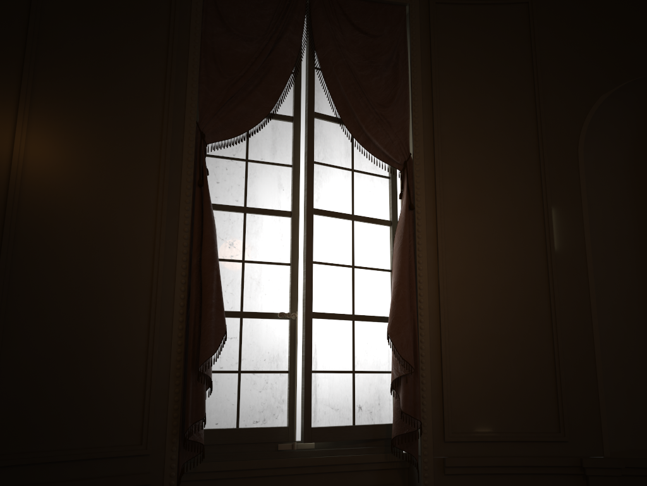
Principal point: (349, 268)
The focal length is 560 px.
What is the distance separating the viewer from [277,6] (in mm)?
3426

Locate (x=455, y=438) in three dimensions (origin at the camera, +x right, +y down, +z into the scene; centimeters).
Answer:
(60, 95, 314)

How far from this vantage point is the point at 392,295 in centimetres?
322

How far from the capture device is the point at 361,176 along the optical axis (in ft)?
11.7

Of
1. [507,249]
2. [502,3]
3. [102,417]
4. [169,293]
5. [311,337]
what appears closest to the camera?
[102,417]

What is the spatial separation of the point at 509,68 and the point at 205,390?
2713 millimetres

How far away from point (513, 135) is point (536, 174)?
295 millimetres

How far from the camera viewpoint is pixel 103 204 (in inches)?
106

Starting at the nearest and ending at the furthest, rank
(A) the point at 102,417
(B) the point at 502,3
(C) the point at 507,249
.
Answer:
(A) the point at 102,417 < (C) the point at 507,249 < (B) the point at 502,3

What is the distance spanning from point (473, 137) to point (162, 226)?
6.42 feet

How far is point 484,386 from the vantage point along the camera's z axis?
3224mm

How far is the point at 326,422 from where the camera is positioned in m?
3.15

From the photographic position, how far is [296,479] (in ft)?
10.3

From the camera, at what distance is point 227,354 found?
3.13m

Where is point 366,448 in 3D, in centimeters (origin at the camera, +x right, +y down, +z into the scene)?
(10, 105, 327)

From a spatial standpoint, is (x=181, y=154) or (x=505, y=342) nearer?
(x=181, y=154)

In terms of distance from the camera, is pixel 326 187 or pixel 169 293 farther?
pixel 326 187

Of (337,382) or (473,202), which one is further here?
(473,202)

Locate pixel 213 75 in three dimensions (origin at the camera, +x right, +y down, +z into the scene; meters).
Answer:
(-0.76, -1.08, 3.14)

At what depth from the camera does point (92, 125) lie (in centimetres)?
272

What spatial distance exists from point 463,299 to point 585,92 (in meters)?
1.53

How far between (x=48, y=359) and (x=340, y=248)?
1.66m

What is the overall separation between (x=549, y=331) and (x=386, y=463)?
1.23 meters
